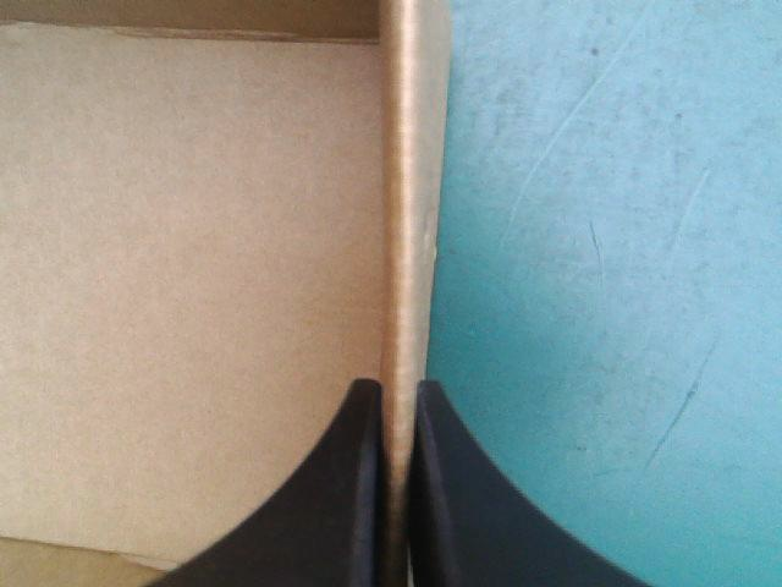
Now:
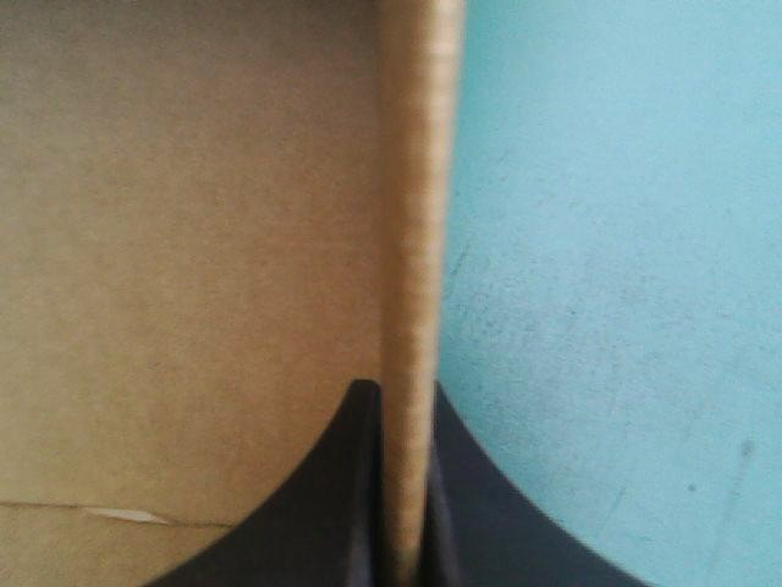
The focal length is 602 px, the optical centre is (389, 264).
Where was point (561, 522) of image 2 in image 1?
[579, 451]
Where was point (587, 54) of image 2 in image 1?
out of view
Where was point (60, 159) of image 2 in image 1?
out of view
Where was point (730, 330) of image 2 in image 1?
out of view
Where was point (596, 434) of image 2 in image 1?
[646, 295]
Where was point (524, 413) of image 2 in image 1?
[508, 271]
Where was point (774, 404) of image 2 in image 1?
out of view
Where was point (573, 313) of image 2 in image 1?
[603, 57]
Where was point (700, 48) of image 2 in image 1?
out of view
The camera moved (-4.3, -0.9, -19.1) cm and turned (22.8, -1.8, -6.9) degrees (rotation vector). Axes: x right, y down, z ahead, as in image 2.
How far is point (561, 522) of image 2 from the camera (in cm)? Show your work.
Match in image 1: (579, 451)
Lens distortion: small
With the camera's turn undone = (579, 451) rotated by (-22.8, 1.8, 6.9) degrees = (605, 807)
Shift in y = 807 - 522 = 285 px
Pixels from centre = 807 - 264 = 543 px
Depth = (focal length * move down - pixels from centre * move ahead) / shift = (602 * (-0.9) - 543 * (-19.1)) / 285 = (-541.8 - (-10371.3)) / 285 = 9829.5 / 285 = 34.5 cm
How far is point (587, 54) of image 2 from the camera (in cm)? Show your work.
Match in image 1: out of view, so can't triangulate
Depth: about 43.7 cm
